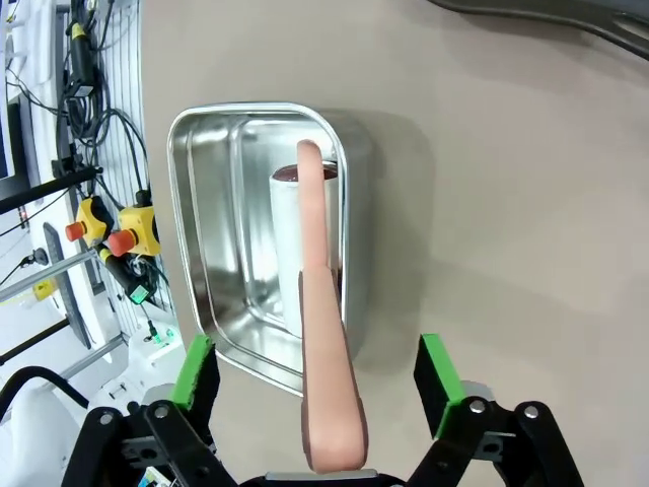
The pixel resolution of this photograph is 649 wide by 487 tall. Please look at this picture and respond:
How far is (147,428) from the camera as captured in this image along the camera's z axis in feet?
0.287

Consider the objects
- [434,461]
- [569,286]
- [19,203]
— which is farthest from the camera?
[19,203]

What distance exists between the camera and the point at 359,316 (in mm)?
230

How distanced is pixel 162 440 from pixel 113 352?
1045 millimetres

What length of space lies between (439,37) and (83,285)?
99.5cm

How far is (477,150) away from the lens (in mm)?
179

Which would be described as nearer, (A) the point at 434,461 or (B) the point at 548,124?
(A) the point at 434,461

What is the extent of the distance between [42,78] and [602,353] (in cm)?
104.7

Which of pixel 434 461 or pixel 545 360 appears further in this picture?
pixel 545 360

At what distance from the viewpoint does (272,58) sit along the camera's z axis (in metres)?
0.219

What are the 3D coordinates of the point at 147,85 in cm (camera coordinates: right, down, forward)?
(-16.5, -15.3, 28.9)

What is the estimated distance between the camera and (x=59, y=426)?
17.20 inches

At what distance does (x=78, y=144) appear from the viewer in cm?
65.7

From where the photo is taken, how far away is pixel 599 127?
13.9cm

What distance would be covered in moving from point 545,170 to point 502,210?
0.032 m

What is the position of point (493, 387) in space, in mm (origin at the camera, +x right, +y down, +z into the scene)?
(114, 93, 222)

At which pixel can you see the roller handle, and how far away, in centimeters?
(328, 335), 13.1 centimeters

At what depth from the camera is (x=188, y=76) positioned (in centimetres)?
26.2
